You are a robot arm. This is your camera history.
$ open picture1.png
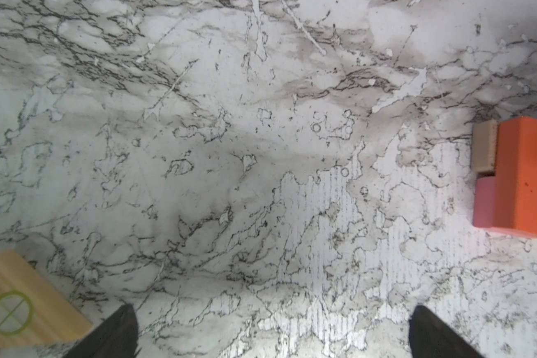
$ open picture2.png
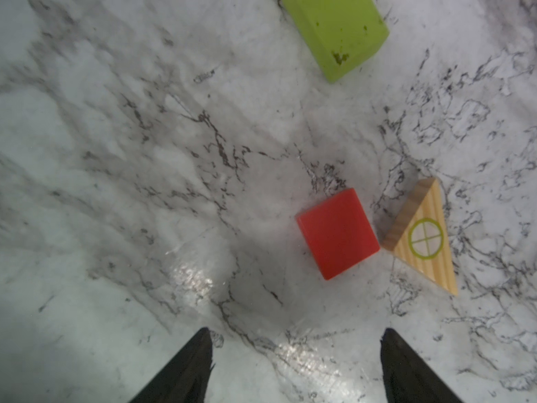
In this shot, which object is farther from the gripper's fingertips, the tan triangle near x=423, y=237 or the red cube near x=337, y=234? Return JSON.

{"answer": "tan triangle"}

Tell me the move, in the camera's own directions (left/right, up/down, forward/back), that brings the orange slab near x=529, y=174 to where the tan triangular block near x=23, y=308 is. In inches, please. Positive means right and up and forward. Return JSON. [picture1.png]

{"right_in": -10.1, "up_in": -2.2, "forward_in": -0.9}

